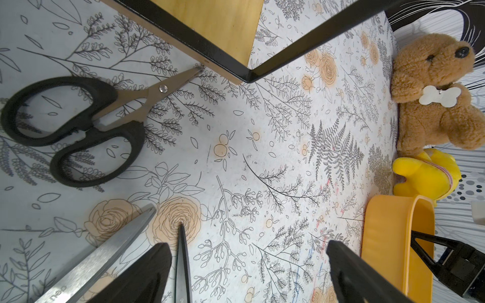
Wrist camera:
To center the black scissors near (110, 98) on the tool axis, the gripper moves 8 cm left and 7 cm up.
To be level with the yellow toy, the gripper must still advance 22 cm.
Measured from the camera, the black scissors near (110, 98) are 11 cm away.
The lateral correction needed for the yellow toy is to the right.
